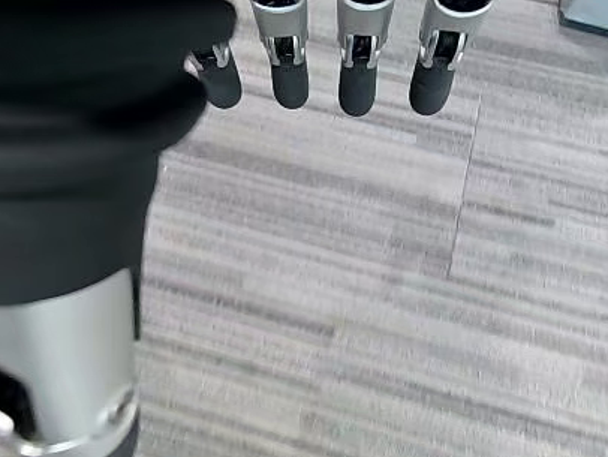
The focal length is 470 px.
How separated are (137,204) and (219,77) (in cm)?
10.4

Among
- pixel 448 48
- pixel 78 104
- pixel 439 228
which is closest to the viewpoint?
pixel 78 104

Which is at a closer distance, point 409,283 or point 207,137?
point 409,283

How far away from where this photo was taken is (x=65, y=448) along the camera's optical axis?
0.080 m

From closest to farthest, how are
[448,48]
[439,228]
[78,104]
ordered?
[78,104], [448,48], [439,228]

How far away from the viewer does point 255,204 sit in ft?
2.146

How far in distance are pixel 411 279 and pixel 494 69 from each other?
1.167 feet

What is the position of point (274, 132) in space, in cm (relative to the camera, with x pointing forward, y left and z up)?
(68.9, 4.2, 14.1)

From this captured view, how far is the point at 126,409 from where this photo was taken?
0.086m

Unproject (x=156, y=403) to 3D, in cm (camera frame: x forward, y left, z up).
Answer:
(57.9, 17.4, -20.8)

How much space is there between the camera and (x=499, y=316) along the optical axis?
1.921ft

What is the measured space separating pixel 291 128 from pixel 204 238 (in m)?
0.204

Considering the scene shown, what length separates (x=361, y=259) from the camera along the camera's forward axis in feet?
2.028

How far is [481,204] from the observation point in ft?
2.081

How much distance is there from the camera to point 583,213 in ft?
2.049

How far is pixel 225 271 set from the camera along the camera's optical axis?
0.626m

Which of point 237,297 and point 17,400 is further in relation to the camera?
point 237,297

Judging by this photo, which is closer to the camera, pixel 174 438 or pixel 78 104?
pixel 78 104

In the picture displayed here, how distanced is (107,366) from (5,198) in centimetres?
3.2

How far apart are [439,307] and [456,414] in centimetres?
12.3

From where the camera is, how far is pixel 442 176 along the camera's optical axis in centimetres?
65.1

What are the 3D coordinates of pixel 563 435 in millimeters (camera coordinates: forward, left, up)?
(540, -298, -237)

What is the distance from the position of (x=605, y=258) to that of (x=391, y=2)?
0.598 m
